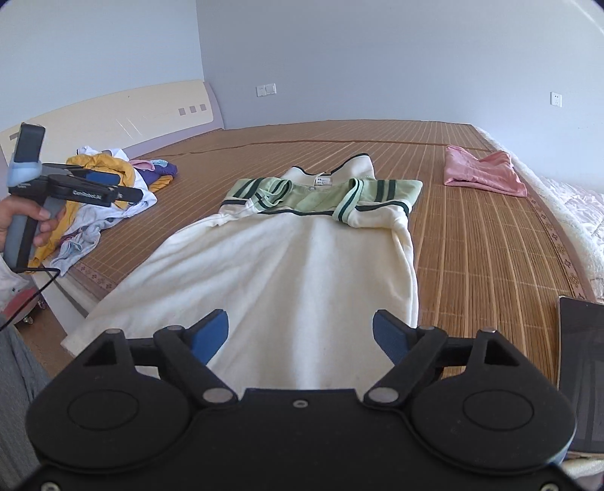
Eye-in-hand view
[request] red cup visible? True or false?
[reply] False
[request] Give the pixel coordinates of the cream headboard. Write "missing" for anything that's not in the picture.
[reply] (132, 110)
